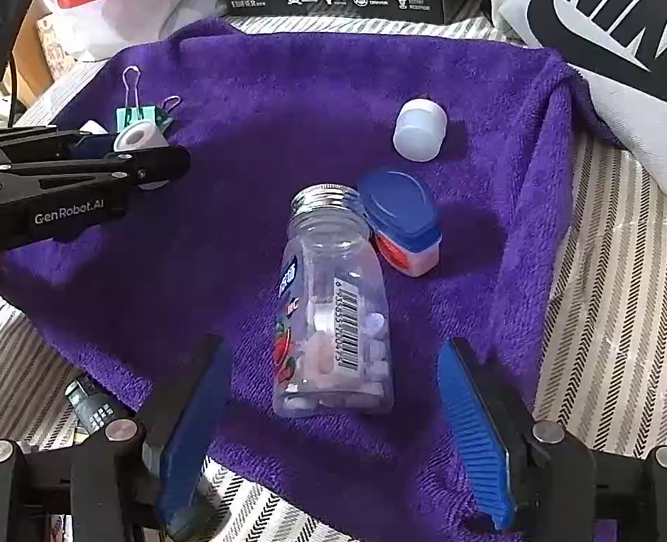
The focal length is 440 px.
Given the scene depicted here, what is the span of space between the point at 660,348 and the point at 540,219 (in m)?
0.073

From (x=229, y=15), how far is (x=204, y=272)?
11.82 inches

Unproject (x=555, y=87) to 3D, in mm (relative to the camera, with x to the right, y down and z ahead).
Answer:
(96, -78, 159)

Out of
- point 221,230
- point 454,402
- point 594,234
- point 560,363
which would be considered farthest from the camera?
point 221,230

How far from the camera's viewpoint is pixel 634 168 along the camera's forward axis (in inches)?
6.81

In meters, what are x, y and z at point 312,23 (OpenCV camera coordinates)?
(-0.017, -0.198, 0.311)

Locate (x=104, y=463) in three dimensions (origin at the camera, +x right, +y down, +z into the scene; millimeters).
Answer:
(-41, 36, 66)

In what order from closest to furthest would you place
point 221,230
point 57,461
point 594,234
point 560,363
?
1. point 57,461
2. point 560,363
3. point 594,234
4. point 221,230

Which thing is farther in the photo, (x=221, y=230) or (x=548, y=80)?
(x=221, y=230)

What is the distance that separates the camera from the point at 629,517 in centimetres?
6.0

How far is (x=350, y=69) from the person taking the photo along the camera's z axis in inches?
8.82

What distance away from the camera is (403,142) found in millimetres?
190

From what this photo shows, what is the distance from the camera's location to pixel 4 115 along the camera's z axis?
0.895m

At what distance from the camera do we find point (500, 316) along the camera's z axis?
0.127 metres

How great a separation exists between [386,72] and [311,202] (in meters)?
0.103

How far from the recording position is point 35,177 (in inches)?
5.70

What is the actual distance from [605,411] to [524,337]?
0.054 m

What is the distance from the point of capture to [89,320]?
0.634 feet

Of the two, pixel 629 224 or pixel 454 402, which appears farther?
pixel 629 224

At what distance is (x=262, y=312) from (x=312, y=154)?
8.8 cm

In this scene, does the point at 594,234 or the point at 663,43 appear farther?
the point at 594,234

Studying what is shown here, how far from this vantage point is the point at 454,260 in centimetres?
16.6

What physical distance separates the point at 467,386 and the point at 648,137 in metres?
0.134
